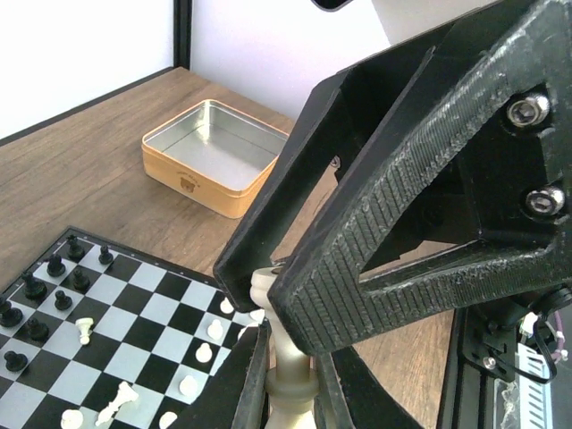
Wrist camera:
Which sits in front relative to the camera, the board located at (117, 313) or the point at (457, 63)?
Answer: It's the point at (457, 63).
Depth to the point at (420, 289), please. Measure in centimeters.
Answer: It's about 7.0cm away.
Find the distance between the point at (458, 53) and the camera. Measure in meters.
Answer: Roughly 0.070m.
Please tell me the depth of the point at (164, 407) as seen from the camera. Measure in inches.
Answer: Somewhere near 12.8in.
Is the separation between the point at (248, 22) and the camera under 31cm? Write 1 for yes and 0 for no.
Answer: 0
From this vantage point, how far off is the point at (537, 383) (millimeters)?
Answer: Estimated at 445mm.
